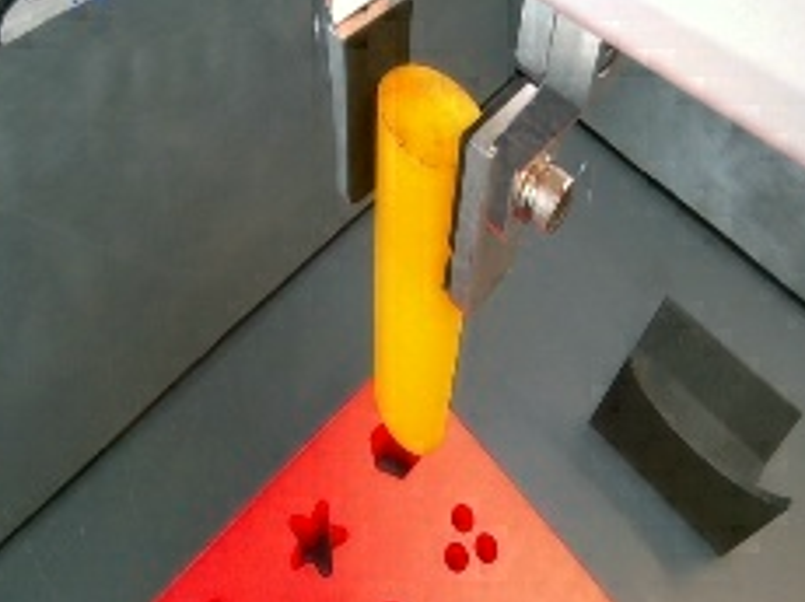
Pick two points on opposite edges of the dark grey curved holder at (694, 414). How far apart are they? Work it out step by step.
Real size: about 11.3 cm
Edges: (649, 480), (753, 376)
Size in the image = sqrt((753 - 649)^2 + (480 - 376)^2) = 147 px
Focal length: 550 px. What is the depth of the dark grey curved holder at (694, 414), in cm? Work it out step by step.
Depth = focal length * real size / size in the image = 550 * 11.3 / 147 = 42.3 cm
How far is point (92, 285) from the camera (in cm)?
38.9
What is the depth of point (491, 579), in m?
0.34
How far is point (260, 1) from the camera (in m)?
0.44
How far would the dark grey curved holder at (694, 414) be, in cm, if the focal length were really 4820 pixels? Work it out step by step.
Depth = focal length * real size / size in the image = 4820 * 11.3 / 147 = 370.5 cm
